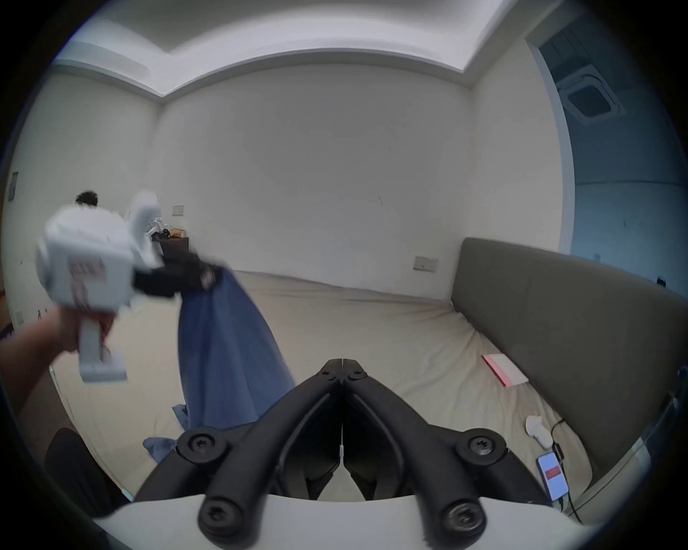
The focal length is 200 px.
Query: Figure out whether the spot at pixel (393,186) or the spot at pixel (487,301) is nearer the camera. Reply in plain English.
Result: Comparing how far the spot at pixel (487,301) and the spot at pixel (393,186) are from the camera, the nearer is the spot at pixel (487,301).
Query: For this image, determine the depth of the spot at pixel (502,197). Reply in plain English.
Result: The depth of the spot at pixel (502,197) is 0.90 m.
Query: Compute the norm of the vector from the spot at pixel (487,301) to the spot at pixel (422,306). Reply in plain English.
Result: Taking depth into account, the spot at pixel (487,301) and the spot at pixel (422,306) are 0.43 m apart.
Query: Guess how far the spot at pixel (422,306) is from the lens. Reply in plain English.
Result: From the viewpoint of this photo, the spot at pixel (422,306) is 1.26 m away.
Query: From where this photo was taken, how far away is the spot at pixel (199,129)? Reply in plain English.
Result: Seen from the camera, the spot at pixel (199,129) lies at a depth of 1.25 m.
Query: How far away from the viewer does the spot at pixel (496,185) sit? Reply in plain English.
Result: The distance between the lens and the spot at pixel (496,185) is 0.95 m.
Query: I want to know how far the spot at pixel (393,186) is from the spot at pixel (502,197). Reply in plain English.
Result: The distance from the spot at pixel (393,186) to the spot at pixel (502,197) is 0.73 m.
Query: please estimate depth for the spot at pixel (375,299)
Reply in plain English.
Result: Measured from the camera, the spot at pixel (375,299) is 1.29 m away.
